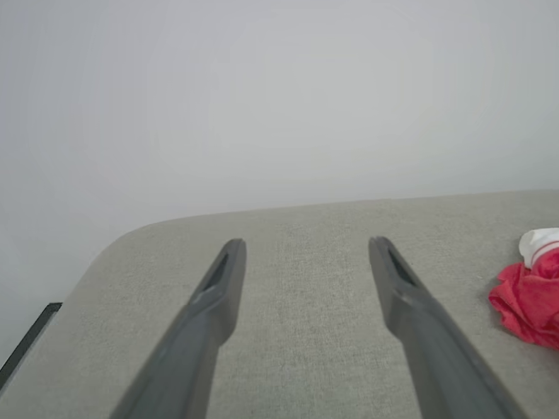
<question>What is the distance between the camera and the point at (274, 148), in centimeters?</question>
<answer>Depth: 54.0 centimeters.</answer>
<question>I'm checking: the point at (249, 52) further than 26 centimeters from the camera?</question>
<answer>yes</answer>
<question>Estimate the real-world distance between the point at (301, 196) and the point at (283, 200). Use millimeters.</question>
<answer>Estimated: 34 millimeters.</answer>
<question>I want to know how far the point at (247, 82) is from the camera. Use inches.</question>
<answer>Around 19.0 inches.</answer>
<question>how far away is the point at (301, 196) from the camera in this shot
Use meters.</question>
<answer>Somewhere near 0.591 meters.</answer>
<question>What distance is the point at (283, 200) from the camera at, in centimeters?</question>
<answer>About 59.3 centimeters from the camera.</answer>
